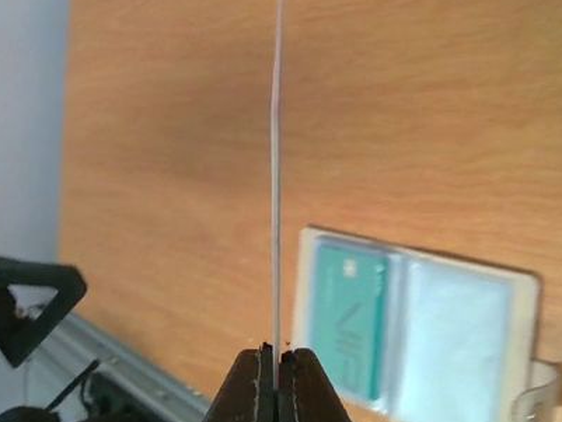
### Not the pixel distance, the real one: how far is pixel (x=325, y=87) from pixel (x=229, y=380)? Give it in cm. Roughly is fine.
31 cm

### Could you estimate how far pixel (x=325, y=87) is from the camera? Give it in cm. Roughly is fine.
36 cm

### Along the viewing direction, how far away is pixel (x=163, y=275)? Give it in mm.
516 mm

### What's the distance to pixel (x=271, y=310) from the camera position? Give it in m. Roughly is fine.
0.41 m

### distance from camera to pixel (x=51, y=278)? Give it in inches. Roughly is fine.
11 in

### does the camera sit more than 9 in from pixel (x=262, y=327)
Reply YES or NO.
YES

